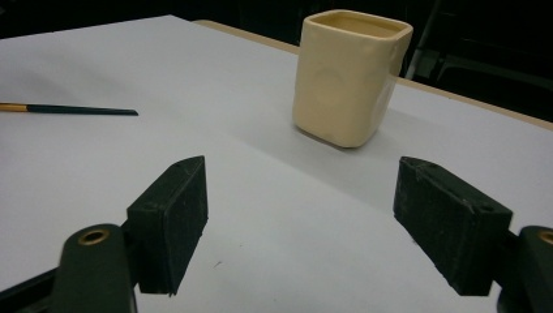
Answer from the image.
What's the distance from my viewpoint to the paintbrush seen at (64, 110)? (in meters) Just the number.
0.297
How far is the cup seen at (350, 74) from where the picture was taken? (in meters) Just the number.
0.236
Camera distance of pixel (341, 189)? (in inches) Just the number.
9.5
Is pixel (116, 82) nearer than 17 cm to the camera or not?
No.
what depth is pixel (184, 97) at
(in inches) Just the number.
13.7
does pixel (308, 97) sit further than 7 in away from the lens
Yes.
